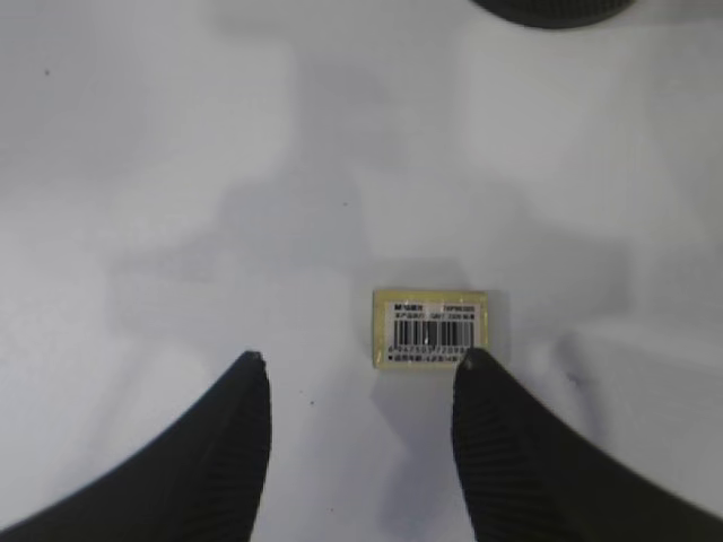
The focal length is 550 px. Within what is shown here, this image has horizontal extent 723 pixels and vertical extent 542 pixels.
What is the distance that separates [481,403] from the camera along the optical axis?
0.10 metres

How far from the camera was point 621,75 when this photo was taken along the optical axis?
17.9 cm

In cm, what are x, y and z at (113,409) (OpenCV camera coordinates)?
(-7.2, 4.6, 16.1)

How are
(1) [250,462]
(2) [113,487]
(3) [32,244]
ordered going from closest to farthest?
(2) [113,487]
(1) [250,462]
(3) [32,244]

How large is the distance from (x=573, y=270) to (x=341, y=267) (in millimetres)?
71

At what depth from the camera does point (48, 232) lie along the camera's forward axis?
0.544 ft

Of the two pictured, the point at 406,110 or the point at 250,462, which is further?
the point at 406,110

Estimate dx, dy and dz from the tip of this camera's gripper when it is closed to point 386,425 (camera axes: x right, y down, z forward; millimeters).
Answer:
(8, 26, 42)

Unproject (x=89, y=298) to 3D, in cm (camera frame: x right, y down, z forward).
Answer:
(-8.0, 1.4, 16.4)

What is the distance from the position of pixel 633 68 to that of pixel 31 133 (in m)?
0.19

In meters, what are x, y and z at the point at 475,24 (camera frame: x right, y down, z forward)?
(0.036, -0.073, 0.179)

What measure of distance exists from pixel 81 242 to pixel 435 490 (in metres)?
0.13

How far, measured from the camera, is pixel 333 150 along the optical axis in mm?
172

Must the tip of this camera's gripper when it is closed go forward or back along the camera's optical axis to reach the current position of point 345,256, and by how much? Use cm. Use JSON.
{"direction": "forward", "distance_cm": 4.7}

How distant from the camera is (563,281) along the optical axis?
6.70 inches

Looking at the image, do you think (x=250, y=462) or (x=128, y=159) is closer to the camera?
(x=250, y=462)

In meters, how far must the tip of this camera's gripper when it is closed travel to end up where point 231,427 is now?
0.04

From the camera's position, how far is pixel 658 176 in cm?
17.5

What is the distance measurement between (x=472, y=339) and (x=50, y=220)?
0.13 metres

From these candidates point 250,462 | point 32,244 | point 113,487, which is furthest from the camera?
point 32,244

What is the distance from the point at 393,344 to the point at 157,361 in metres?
0.07

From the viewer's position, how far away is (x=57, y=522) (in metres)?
0.06

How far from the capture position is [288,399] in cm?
16.3

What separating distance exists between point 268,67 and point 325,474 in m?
0.12

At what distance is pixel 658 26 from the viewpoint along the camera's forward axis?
0.18 m

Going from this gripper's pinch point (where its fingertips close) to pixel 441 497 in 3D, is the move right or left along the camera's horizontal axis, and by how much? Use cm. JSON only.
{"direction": "right", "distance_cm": 2.3}
